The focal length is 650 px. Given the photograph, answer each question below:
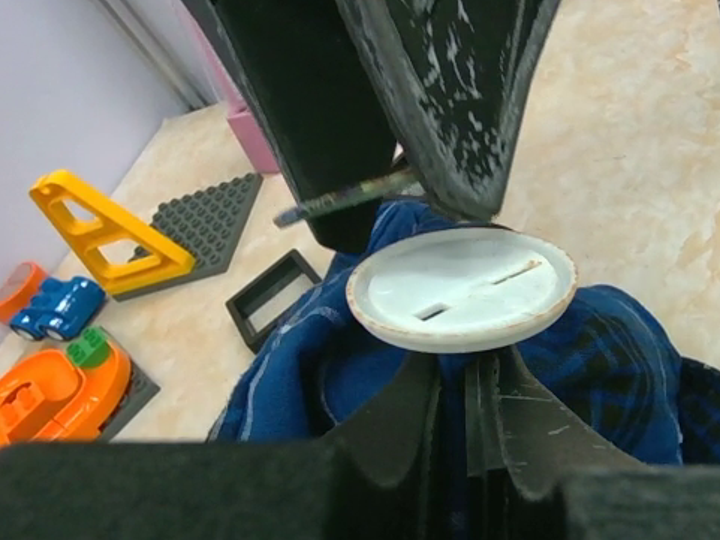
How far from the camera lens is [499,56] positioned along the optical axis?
0.114 metres

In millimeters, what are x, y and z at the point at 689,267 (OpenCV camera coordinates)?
(188, -1, 347)

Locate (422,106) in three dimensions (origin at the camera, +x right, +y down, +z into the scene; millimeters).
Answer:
(11, -27, 106)

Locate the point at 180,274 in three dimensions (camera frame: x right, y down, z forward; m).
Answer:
(-0.156, 0.003, 0.607)

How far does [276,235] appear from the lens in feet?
1.943

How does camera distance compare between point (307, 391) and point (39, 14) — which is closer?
point (307, 391)

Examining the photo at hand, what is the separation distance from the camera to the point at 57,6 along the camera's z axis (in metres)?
0.821

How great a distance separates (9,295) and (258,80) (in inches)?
25.45

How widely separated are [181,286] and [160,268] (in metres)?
0.024

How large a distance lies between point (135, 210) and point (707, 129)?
0.610 meters

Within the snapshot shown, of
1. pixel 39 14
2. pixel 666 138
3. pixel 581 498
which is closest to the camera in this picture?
pixel 581 498

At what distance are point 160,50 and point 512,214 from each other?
64.5 cm

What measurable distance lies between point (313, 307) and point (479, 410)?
0.289 ft

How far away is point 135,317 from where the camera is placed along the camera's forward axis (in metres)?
0.616

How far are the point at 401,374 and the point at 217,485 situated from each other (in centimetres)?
8.0

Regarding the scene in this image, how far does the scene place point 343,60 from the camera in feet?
0.527

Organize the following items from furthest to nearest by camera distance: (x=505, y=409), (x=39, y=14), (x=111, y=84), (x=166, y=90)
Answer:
(x=166, y=90), (x=111, y=84), (x=39, y=14), (x=505, y=409)

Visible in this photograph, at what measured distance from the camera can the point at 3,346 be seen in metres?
0.707

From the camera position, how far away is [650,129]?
17.21 inches

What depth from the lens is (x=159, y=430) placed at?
496 mm

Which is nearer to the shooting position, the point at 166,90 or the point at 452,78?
the point at 452,78

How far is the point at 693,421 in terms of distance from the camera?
0.215m

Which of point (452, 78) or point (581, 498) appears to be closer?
point (581, 498)
